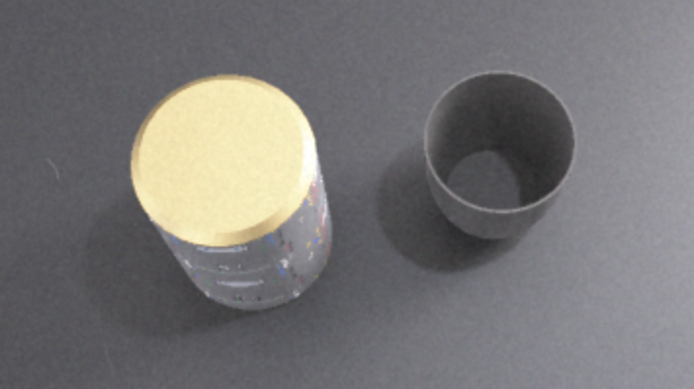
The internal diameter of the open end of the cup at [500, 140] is 0.065 metres.
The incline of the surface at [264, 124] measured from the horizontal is 0°.
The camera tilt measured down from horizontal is 70°.
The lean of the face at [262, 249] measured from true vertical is 0°.
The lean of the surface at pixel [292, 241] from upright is 0°.
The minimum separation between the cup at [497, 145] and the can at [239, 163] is 0.046 metres.
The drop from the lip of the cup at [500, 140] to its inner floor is 0.068 metres.
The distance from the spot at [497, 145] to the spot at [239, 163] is 0.160 metres.
